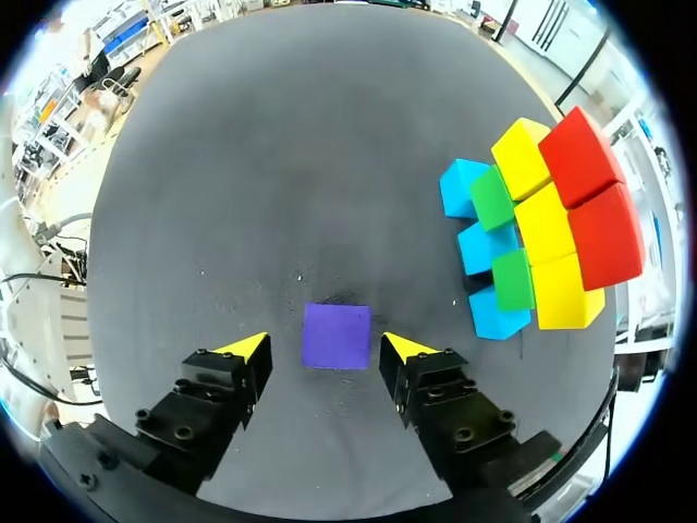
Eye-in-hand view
Operator: Checking: how far is the spot at (308, 313) from my camera right now?
Robot: 0.099 metres.
Operator: Please report the distance between the lens and the spot at (399, 203).
Robot: 0.145 metres.
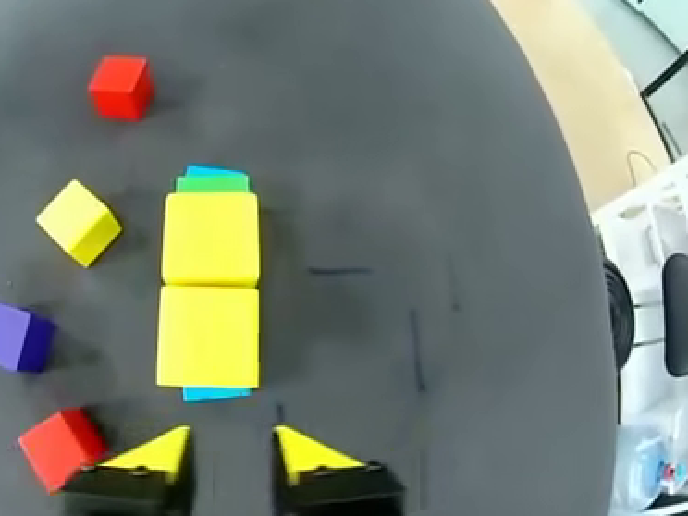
Operator: Checking: how far is the spot at (394, 4) from my camera right now?
Robot: 0.330 metres.
Operator: Please report the distance between the lens and the spot at (479, 243).
Robot: 0.258 metres.
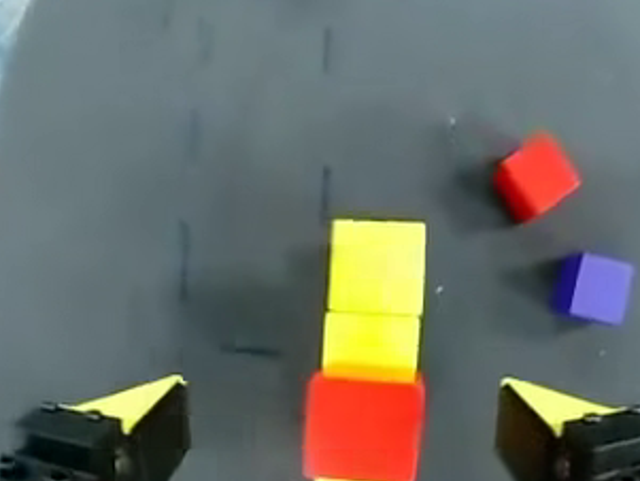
Operator: Checking: how far is the spot at (230, 96) from my camera right now?
Robot: 0.264 metres.
Operator: Please report the distance between the lens and the spot at (562, 467).
Robot: 0.067 metres.
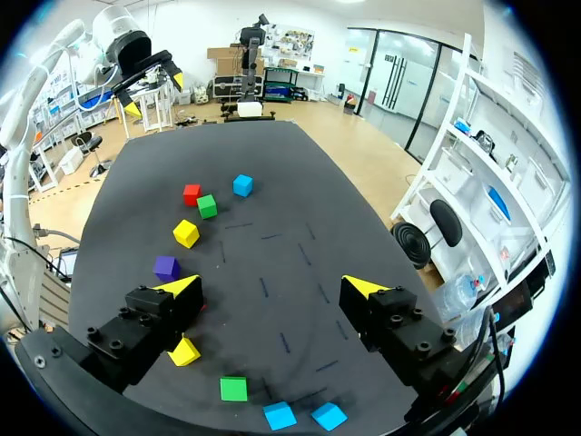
Operator: Checking: how far is the spot at (282, 123) from my camera right now?
Robot: 0.702 metres.
Operator: Please report the distance between the lens and the spot at (349, 290).
Robot: 0.093 metres.
